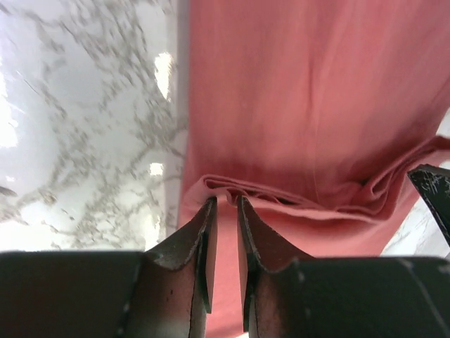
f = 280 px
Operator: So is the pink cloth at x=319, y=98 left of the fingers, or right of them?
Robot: Right, that's it.
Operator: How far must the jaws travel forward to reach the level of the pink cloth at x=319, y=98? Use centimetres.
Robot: 6.3 centimetres.
